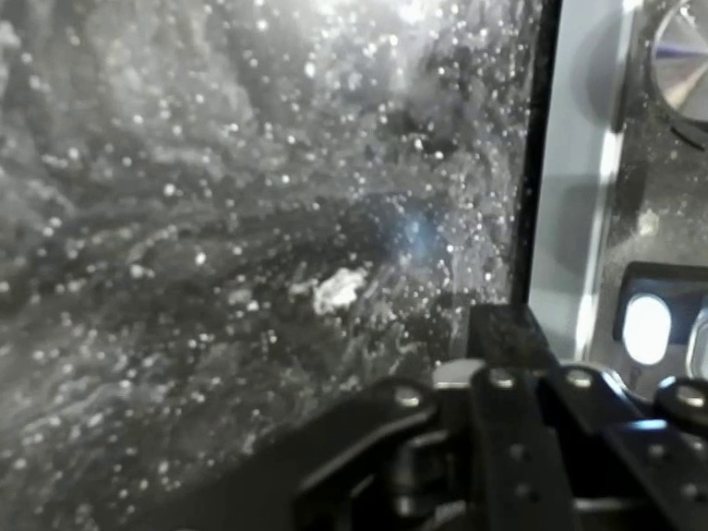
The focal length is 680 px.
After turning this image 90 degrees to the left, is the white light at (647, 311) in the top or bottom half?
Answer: top
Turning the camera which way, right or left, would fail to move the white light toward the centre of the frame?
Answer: left
